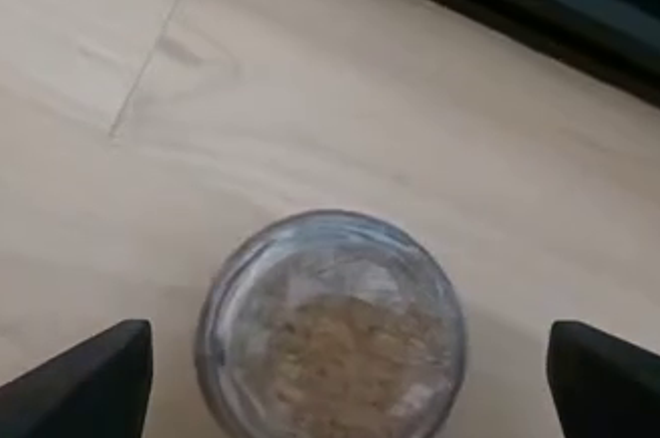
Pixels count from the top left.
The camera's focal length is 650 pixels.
<question>how much distance between gripper fingers and the small round jar</question>
<answer>Approx. 0.023m.</answer>
